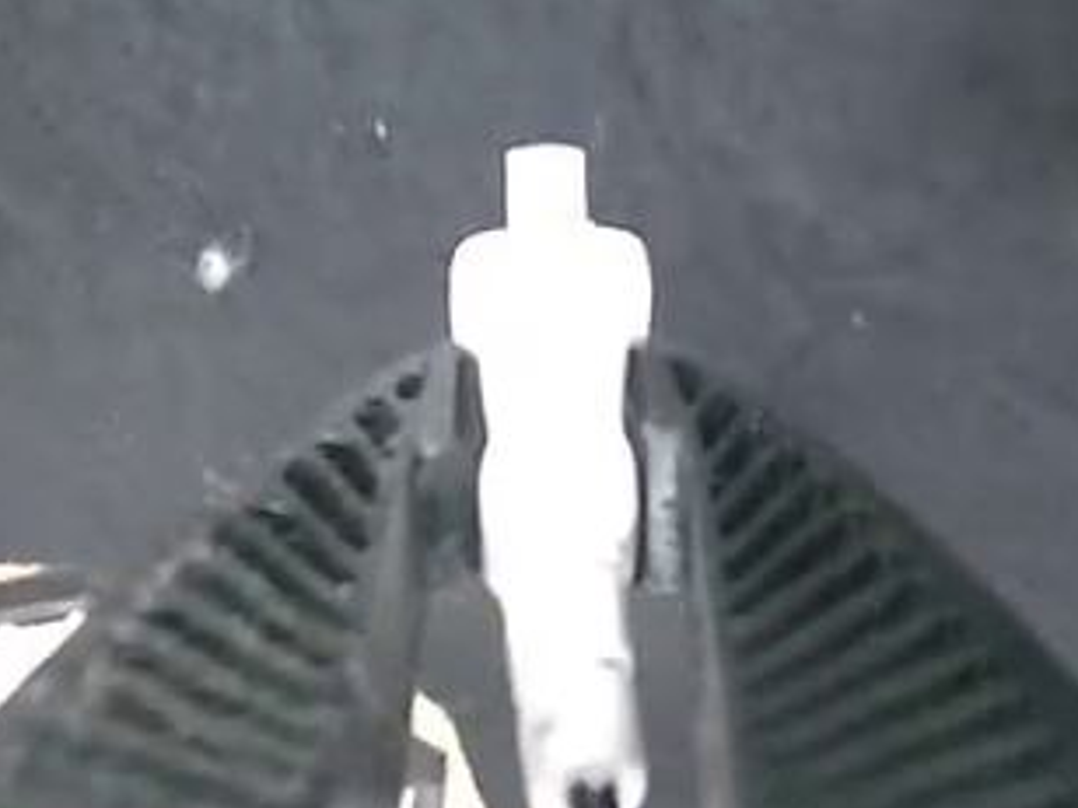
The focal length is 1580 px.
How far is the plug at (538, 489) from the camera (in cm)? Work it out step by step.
Actual size: about 1.3 cm
Edges: (477, 489), (638, 489)
Apparent size = 638 - 477 = 161 px
Distance = focal length * actual size / apparent size = 1580 * 1.3 / 161 = 12.8 cm
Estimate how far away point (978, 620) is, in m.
0.097
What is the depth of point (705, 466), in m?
0.115
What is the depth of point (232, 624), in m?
0.098
